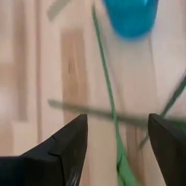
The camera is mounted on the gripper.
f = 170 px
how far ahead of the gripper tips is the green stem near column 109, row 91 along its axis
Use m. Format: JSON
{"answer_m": 0.122}
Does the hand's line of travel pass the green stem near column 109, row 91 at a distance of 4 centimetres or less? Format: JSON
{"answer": true}
